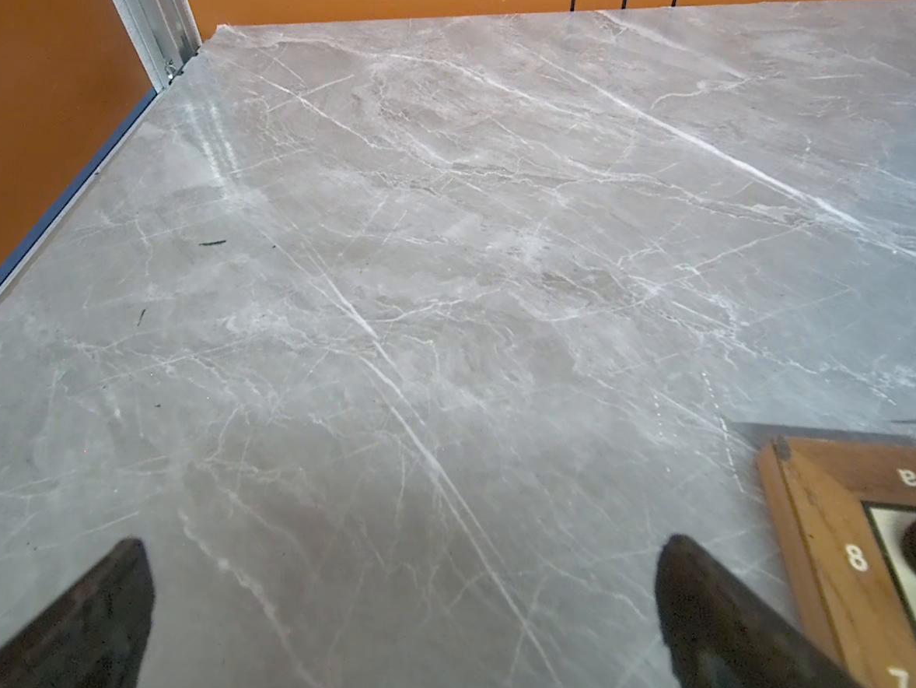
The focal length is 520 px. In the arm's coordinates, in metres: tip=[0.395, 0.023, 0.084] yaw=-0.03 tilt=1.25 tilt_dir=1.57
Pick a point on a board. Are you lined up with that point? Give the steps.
Board: at (847, 489)
Where the gripper would land if lowered vertically: (425, 662)
Error right in the picture ≈ 0.121 m
Error up in the picture ≈ 0.032 m
Picture right, in the arm's axes = (cos(yaw), sin(yaw)) = (cos(-0.03), sin(-0.03)) = (1.000, -0.030)
Picture up, in the arm's axes = (-sin(yaw), cos(yaw)) = (0.030, 1.000)
Move = error right × picture right + error up × picture up = 0.121 × (1.000, -0.030) + 0.032 × (0.030, 1.000) = (0.122, 0.028) m
New position = tip + move = (0.395, 0.023) + (0.122, 0.028) = (0.517, 0.051) m
Distance to move = √(0.122² + 0.028²) = 0.125 m
Lined up (within 0.02 m)? 0.125 ≥ 0.02, so no
